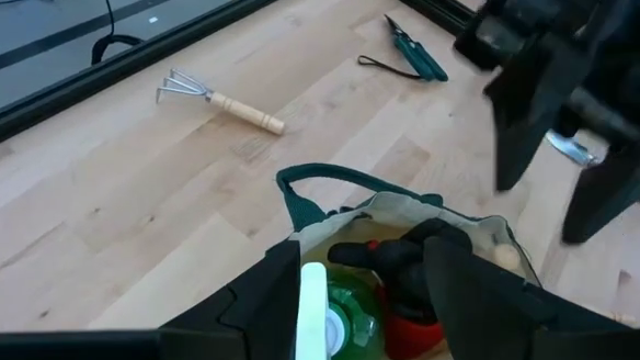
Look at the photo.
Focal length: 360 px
Question: camera to the green spray bottle located at (351, 316) distance pls
(in meters) Format: JSON
Answer: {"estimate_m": 0.238}

Question: Report the depth value at point (84, 98). (in meters) Format: JSON
Answer: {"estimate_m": 0.409}

Question: Next, the distance between point (387, 167) and the green spray bottle located at (351, 316). (in meters) Format: JSON
Answer: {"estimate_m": 0.252}

Question: Which of point (217, 222) and point (30, 78) is the camera farther from? Format: JSON
Answer: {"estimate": "point (30, 78)"}

Question: What's the depth of point (387, 167) in this frame in meters? Format: JSON
Answer: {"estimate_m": 0.456}

Question: Camera-to-point (399, 259) range in meters? Format: JSON
Answer: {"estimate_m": 0.225}

Question: How far does the camera sit from point (304, 332) in meters? Format: JSON
Answer: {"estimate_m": 0.163}

Question: Is point (2, 26) less than 1.2 metres from the camera? Format: JSON
Answer: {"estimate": false}

